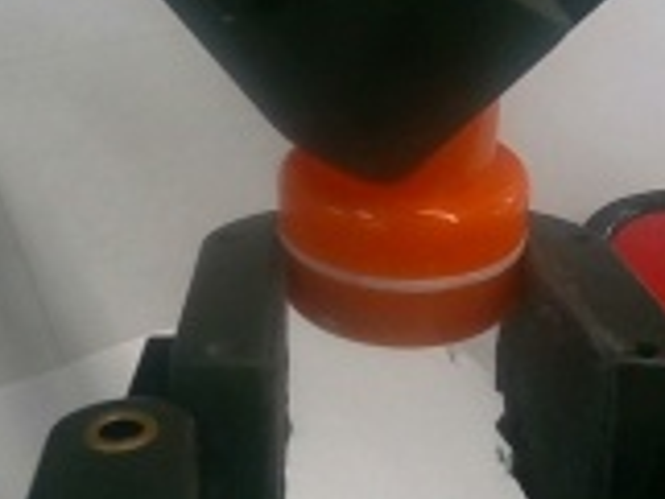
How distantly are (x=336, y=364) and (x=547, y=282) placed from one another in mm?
101

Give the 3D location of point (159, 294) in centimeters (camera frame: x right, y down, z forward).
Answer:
(-3.7, 1.0, 19.0)

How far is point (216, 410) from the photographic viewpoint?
7.3 centimetres

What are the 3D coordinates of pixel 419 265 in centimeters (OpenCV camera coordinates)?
(0.8, 0.2, 8.7)

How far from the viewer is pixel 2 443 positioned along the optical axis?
0.16m

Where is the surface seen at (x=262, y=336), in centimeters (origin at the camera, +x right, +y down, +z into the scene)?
(-0.6, 0.7, 7.7)

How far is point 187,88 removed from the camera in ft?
0.78

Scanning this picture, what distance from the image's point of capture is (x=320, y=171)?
9.1 cm

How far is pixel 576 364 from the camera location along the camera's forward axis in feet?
0.26

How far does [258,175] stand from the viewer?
0.720ft

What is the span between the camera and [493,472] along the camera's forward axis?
0.17 m

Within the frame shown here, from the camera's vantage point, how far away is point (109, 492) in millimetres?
62

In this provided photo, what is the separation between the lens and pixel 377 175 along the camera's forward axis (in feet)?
0.29

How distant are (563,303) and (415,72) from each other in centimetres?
2.5

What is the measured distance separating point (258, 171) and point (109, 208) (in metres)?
0.04

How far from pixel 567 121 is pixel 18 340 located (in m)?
0.16

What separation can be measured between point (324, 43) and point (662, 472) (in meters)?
0.05

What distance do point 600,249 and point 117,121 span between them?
0.16 m
